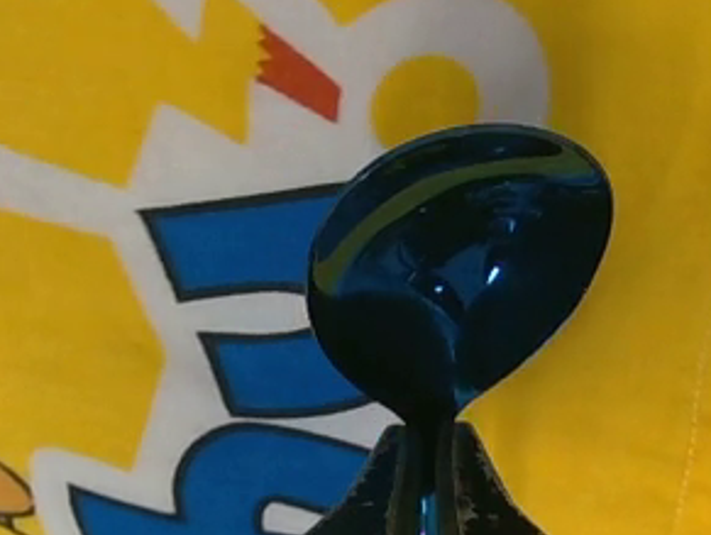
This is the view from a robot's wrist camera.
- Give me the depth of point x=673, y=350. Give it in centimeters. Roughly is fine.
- The camera is 15 centimeters from point x=673, y=350.
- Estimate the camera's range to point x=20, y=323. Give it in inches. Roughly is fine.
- That's 7 inches.
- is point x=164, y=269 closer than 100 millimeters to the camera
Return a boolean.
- False
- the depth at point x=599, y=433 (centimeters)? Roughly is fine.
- The depth is 16 centimeters.
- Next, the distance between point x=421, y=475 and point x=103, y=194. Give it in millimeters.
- approx 69 millimeters
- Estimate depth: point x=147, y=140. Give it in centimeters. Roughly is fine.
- Approximately 15 centimeters.
